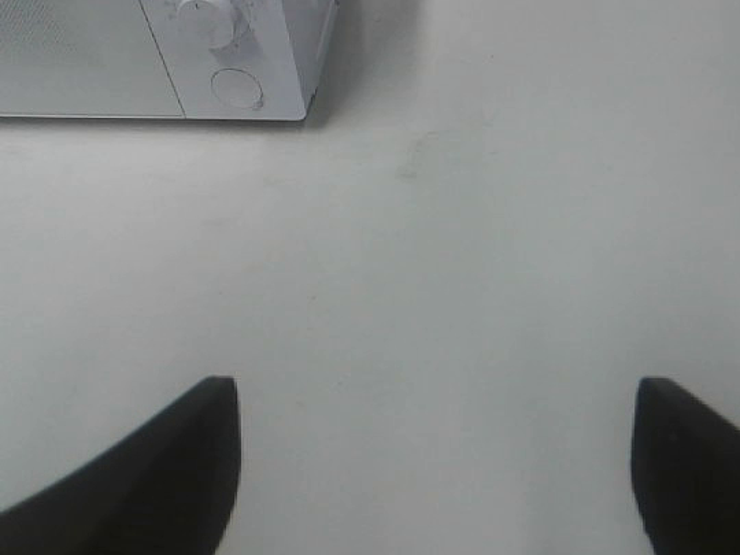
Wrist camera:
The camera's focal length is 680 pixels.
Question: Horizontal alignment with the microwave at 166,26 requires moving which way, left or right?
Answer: Left

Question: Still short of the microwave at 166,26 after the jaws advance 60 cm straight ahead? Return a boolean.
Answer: False

